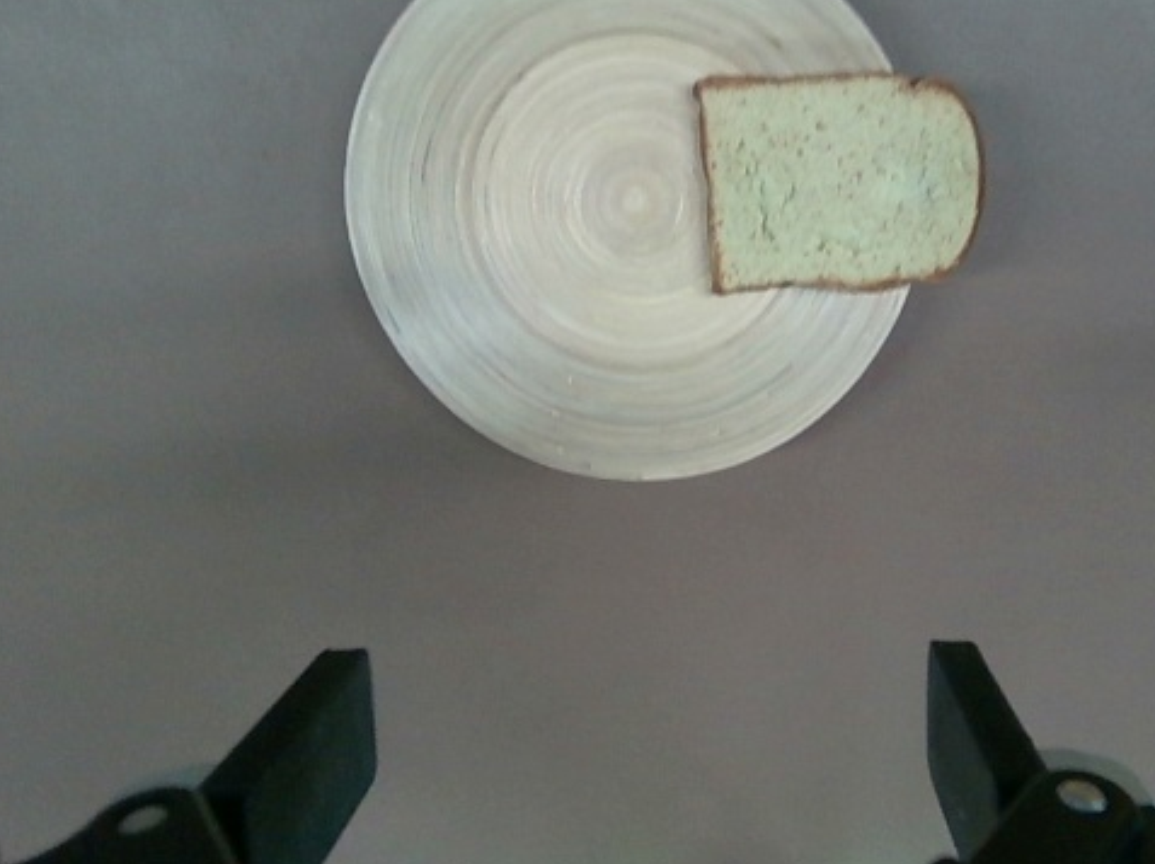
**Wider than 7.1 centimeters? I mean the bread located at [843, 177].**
yes

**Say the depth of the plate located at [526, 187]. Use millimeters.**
518 millimeters

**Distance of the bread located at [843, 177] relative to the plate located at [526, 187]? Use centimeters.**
17.5 centimeters

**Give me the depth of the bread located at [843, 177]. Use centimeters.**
47.4 centimeters

